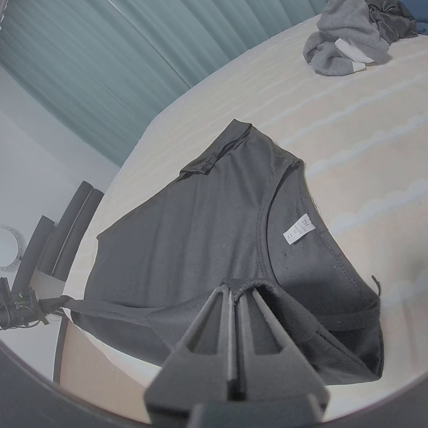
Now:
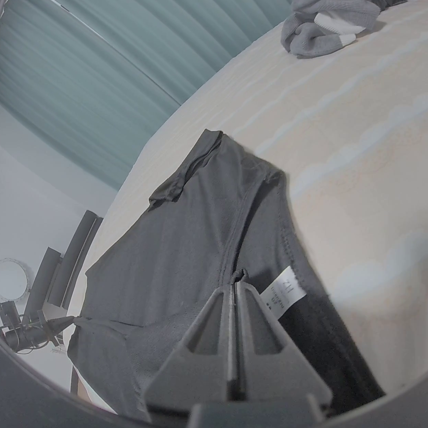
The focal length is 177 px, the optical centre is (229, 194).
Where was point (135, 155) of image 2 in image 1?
[138, 130]
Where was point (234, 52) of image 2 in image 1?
[249, 43]
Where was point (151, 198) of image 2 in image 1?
[182, 170]
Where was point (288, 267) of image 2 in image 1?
[304, 215]
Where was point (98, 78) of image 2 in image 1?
[110, 51]
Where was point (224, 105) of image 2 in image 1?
[247, 99]
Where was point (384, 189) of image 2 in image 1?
[361, 177]
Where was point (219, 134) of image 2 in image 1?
[249, 126]
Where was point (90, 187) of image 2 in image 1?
[88, 158]
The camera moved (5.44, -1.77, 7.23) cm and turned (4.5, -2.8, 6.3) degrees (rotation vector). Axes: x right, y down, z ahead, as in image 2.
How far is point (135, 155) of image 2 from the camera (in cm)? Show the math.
Match in image 1: (138, 130)
Lens distortion: too large to triangulate
Estimated depth ≈ 188.3 cm
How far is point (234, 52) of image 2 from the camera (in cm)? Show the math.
Match in image 1: (249, 43)
Lens distortion: too large to triangulate
Estimated depth ≈ 110.4 cm
